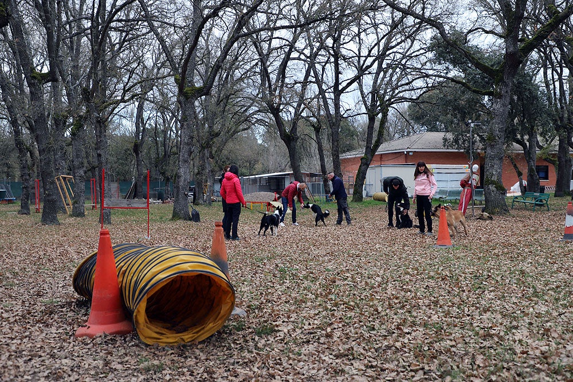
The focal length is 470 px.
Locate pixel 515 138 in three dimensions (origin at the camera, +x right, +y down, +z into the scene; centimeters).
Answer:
(1262, -291, 2598)

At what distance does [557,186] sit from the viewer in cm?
2688

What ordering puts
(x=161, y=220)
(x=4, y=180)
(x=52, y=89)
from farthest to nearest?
(x=4, y=180) > (x=52, y=89) > (x=161, y=220)

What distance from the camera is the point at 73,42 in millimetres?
18766

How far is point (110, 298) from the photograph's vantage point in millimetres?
4707

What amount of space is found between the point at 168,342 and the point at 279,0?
1019cm

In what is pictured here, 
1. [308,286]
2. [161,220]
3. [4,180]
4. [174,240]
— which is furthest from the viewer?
[4,180]

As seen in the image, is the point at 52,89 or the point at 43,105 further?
the point at 52,89

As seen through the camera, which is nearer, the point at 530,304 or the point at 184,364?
the point at 184,364

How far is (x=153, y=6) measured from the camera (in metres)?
16.1

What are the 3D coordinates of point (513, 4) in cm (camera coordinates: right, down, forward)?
(760, -625, 1581)

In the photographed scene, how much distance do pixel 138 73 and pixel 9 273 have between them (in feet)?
56.7

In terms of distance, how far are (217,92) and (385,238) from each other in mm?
18811

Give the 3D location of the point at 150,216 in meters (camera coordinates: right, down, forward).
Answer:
(-5.50, 1.02, 19.12)

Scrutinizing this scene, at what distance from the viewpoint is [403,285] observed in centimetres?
650

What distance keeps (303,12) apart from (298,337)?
415 inches

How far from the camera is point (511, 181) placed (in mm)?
38781

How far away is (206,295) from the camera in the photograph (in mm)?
4910

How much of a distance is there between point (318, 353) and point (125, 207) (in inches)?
332

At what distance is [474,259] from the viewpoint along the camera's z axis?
8.25 meters

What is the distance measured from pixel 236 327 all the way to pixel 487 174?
1286 centimetres

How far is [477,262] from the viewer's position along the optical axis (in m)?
7.91

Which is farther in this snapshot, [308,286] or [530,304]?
[308,286]
